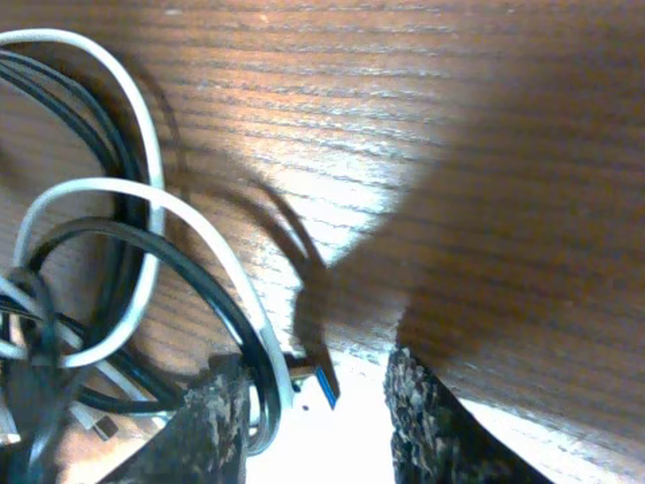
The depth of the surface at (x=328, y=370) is 4.2 in.
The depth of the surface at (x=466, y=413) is 2.8 in.
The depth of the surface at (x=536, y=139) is 3.0 in.
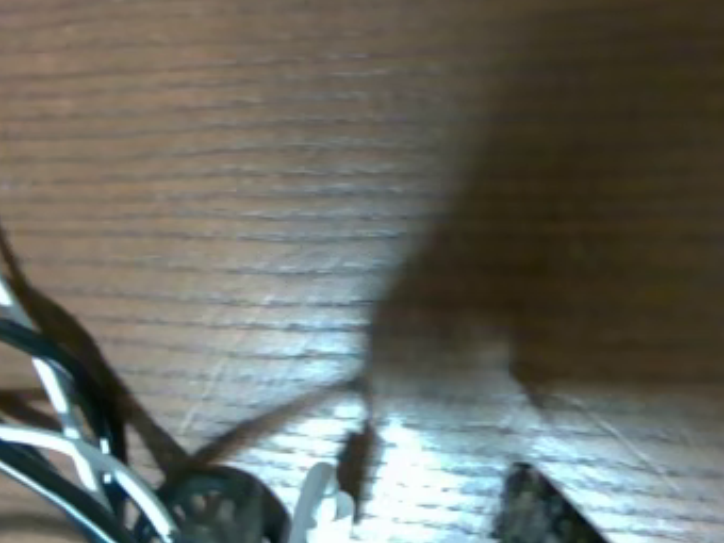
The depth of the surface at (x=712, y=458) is 4.2 in.
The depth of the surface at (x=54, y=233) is 5.3 in.
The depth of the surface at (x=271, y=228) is 4.8 in.
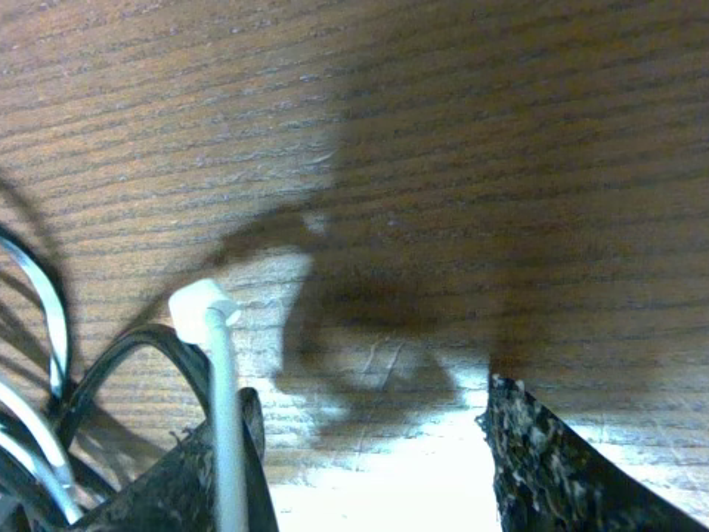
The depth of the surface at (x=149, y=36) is 3.6 in.
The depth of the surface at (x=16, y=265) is 4.7 in.
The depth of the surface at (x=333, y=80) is 3.4 in.
